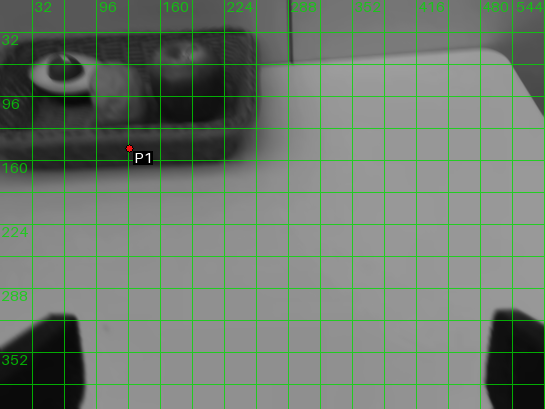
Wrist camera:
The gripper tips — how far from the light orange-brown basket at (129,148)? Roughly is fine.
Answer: 433 millimetres.
